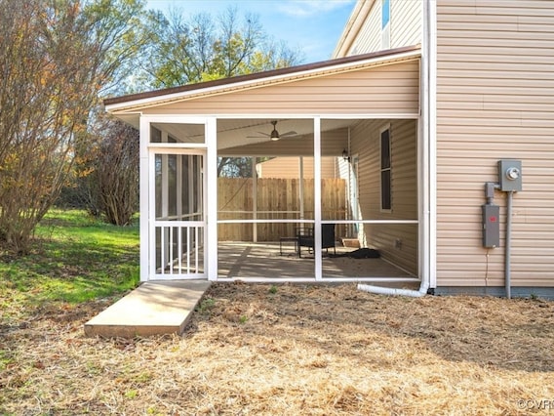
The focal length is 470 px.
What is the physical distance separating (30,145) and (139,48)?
6.61m

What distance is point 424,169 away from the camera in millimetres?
6314

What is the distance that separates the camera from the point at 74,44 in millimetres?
8656

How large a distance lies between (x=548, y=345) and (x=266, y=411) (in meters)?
2.90

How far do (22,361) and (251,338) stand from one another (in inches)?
75.0

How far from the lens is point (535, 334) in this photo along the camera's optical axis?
15.4 ft

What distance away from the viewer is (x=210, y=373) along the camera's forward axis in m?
3.48

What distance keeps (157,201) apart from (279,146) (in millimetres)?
5642

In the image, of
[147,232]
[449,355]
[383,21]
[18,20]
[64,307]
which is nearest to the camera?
[449,355]

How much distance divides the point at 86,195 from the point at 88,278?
426 inches

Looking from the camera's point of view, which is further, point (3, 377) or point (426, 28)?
point (426, 28)

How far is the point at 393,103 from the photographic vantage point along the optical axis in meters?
6.56

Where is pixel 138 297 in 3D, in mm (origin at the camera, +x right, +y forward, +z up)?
(-1642, 5503, -1061)

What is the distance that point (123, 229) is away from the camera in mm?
15275

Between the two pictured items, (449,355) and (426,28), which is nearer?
(449,355)

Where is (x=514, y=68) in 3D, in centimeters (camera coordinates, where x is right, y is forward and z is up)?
(321, 638, 188)

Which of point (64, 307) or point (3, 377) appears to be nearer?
point (3, 377)

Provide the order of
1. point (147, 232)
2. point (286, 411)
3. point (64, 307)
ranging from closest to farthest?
point (286, 411) < point (64, 307) < point (147, 232)

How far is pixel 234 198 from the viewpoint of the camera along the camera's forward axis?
13450 mm

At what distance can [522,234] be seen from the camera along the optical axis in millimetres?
6363

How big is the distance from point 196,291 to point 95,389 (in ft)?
8.68

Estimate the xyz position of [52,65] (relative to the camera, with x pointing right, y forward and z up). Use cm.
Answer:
(-410, 840, 259)

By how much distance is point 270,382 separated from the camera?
333 cm
